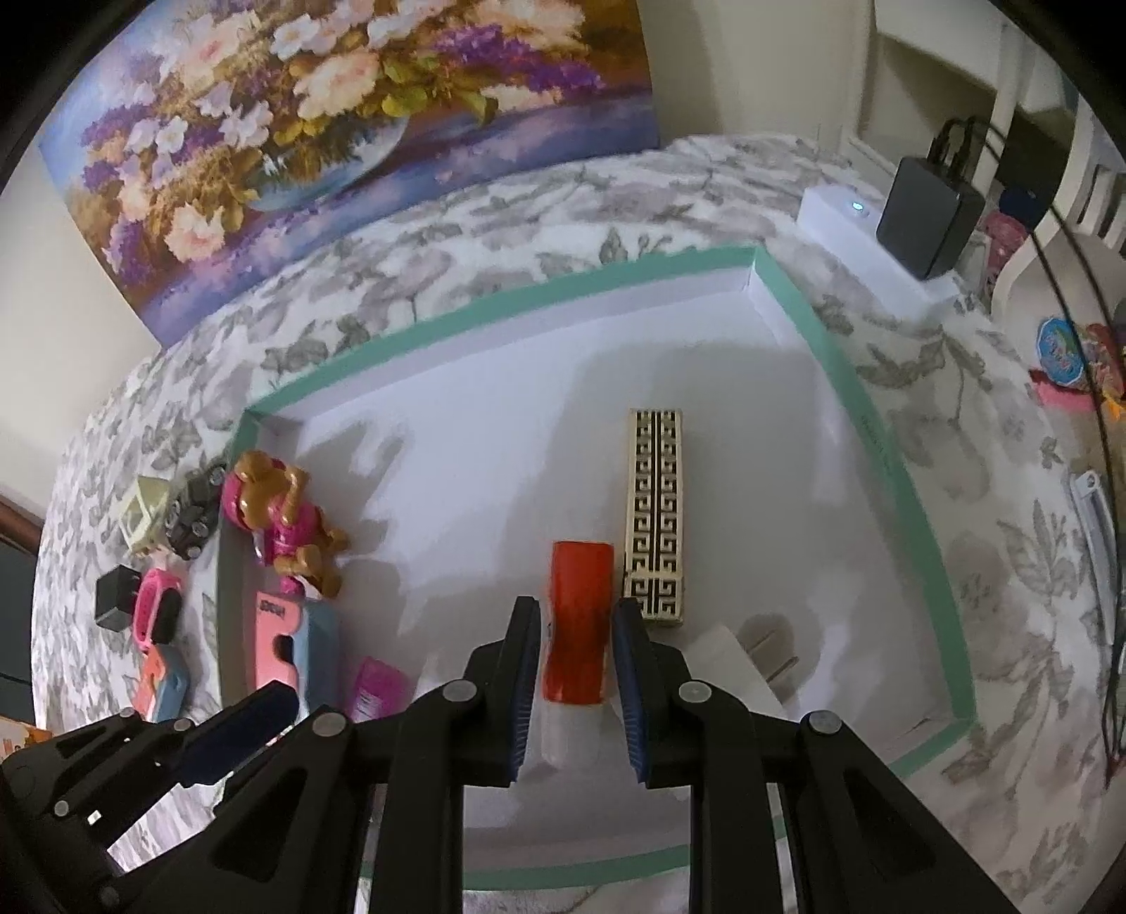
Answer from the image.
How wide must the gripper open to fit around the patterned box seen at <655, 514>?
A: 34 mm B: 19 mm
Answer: B
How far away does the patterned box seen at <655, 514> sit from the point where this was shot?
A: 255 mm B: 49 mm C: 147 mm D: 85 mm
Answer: C
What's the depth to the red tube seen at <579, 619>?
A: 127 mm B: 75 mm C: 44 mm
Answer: A
